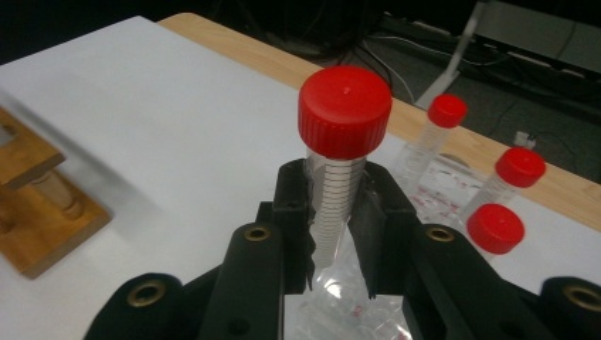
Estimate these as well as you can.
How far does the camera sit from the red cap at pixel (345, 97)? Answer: The depth is 5.5 centimetres.
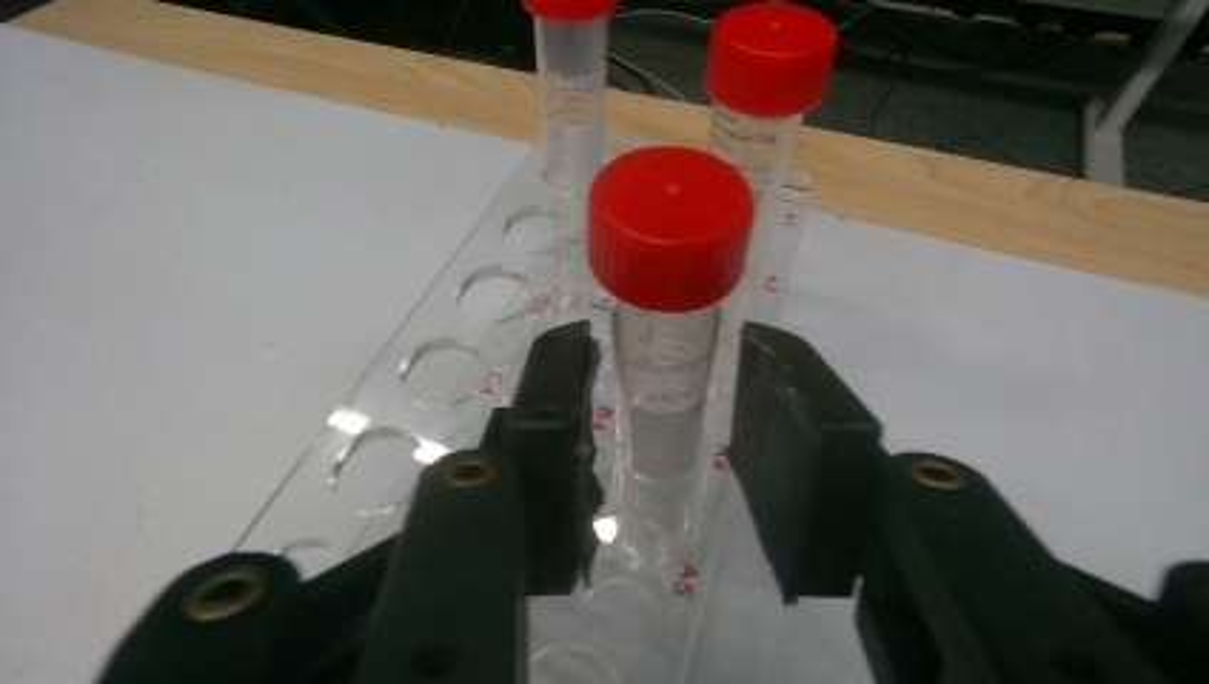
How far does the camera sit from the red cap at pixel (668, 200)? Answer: The depth is 7.4 centimetres.
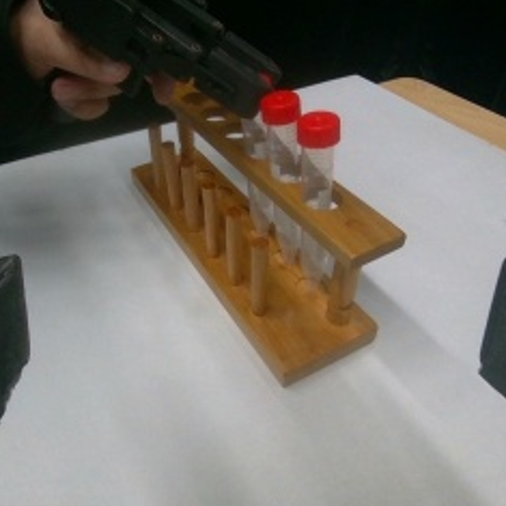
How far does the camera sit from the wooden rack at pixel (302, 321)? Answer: The depth is 28.2 centimetres.
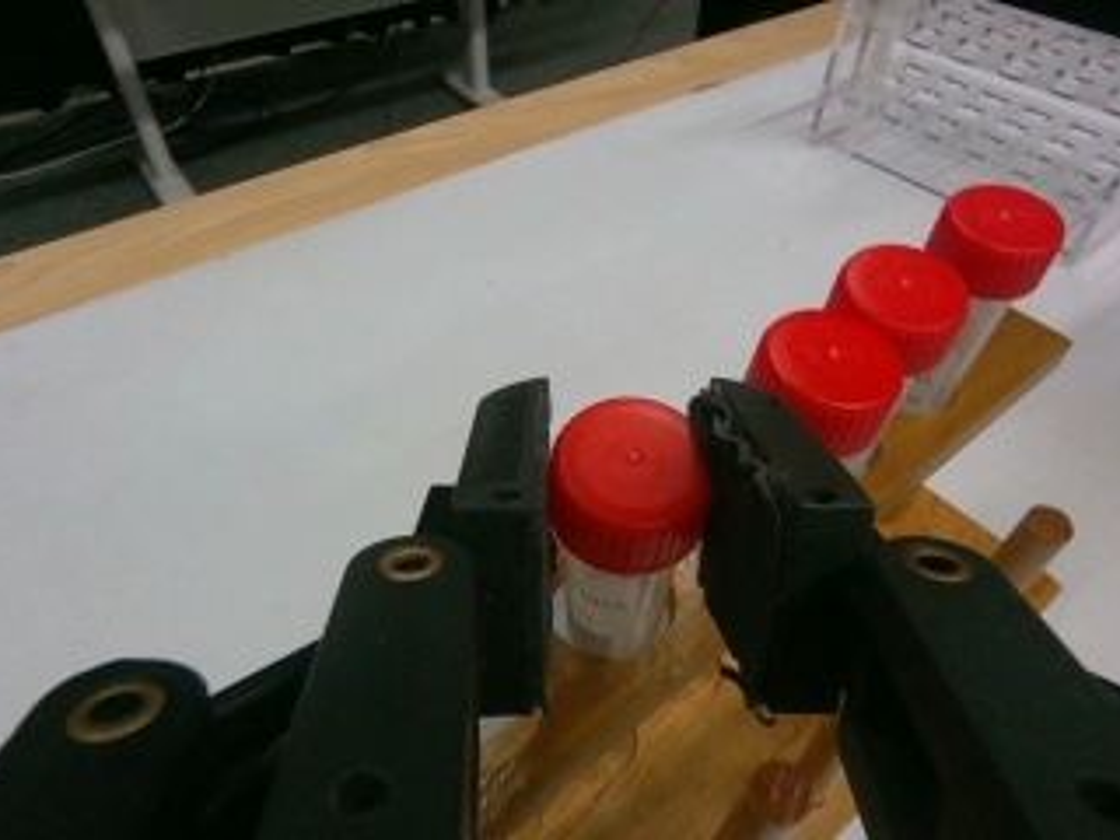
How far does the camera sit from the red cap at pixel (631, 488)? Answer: The depth is 8.0 centimetres.
